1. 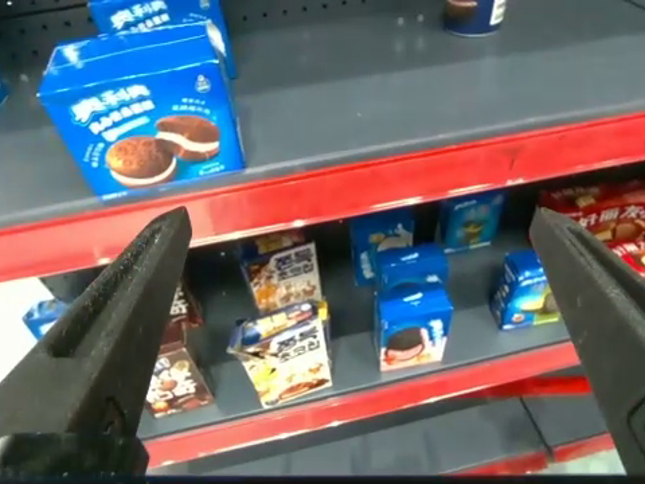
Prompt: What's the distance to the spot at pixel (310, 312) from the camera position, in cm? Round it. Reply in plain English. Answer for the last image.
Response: 56 cm or so.

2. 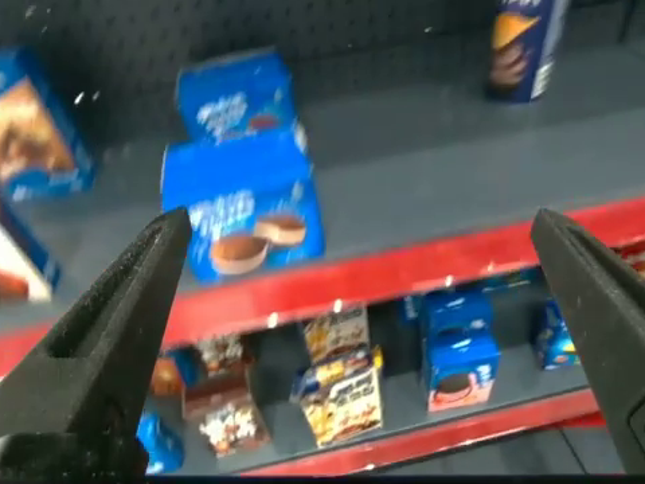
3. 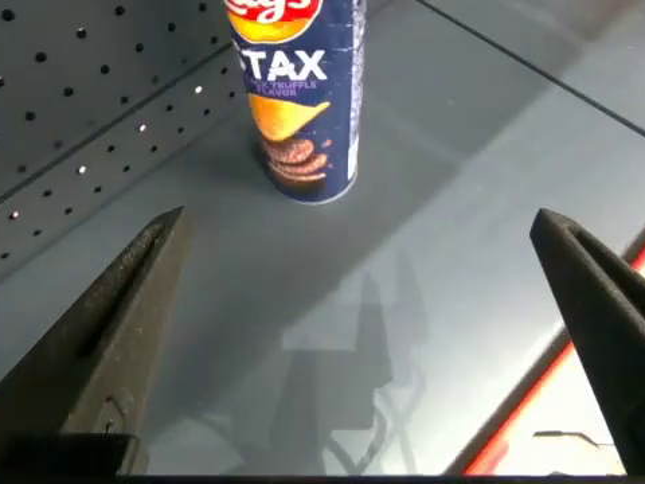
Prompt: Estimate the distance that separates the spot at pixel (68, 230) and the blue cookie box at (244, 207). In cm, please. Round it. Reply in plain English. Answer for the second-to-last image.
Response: About 23 cm apart.

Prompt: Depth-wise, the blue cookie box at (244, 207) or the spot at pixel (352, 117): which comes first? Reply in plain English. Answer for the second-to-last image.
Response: Should be the blue cookie box at (244, 207).

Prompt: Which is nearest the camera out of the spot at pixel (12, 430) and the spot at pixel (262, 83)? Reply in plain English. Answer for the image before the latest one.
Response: The spot at pixel (12, 430).

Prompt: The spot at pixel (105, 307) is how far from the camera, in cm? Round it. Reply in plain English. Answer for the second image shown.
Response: Estimated at 9 cm.

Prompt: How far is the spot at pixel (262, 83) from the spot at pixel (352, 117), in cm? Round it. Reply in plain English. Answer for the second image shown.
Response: Roughly 14 cm in a straight line.

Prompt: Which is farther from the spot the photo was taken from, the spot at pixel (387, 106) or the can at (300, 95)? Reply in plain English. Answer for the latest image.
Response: The spot at pixel (387, 106), it's more distant.

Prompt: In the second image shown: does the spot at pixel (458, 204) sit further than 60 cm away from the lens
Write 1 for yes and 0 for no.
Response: 0

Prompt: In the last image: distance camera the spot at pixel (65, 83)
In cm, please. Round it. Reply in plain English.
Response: Estimated at 23 cm.

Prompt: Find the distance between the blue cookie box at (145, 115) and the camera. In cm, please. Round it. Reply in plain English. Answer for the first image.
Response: About 28 cm.

